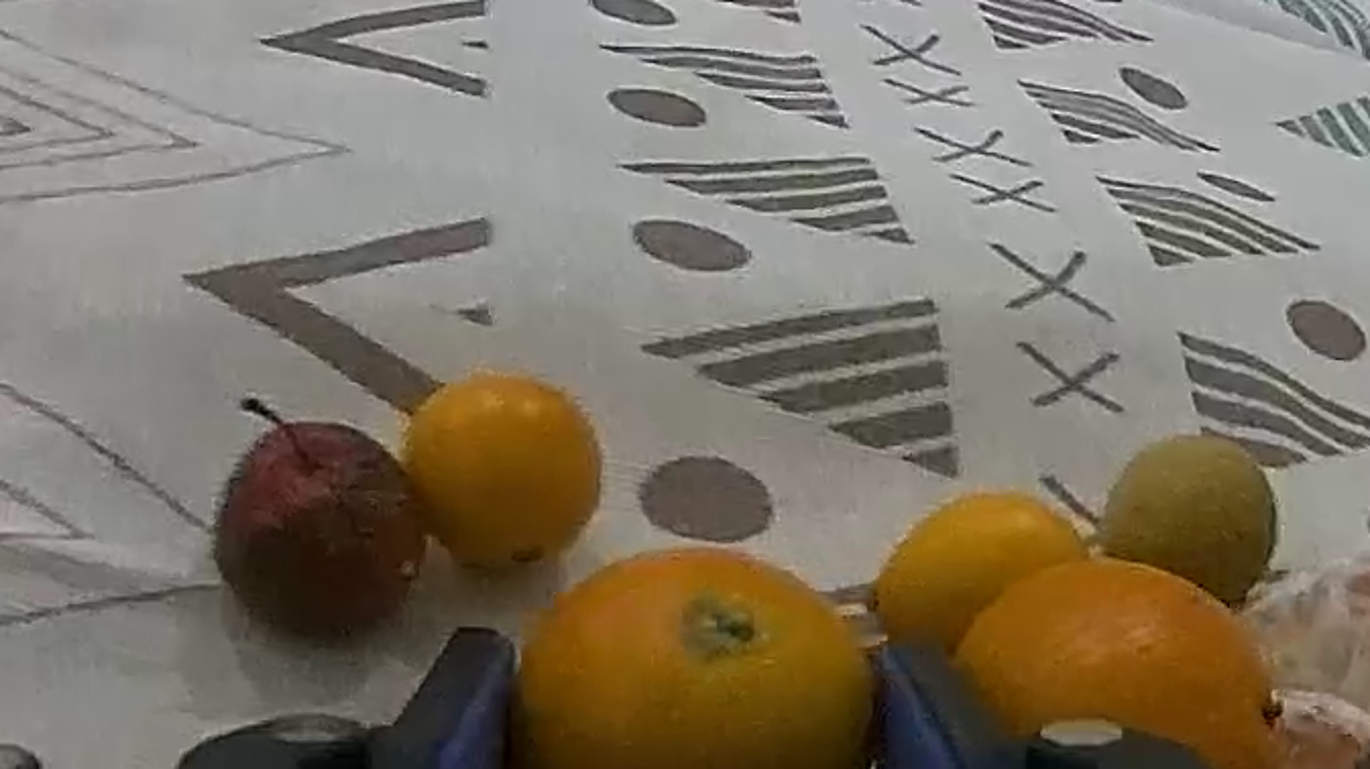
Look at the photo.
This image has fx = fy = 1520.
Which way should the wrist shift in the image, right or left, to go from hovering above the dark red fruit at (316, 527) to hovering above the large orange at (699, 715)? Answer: right
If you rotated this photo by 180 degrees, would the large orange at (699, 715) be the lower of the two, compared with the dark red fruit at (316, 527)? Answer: no
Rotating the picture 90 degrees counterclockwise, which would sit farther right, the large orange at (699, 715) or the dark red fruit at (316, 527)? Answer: the large orange
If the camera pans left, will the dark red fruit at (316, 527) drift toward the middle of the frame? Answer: yes
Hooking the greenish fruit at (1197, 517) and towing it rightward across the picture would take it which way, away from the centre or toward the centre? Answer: away from the centre
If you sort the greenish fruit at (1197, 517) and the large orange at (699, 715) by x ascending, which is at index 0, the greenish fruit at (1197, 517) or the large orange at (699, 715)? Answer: the large orange
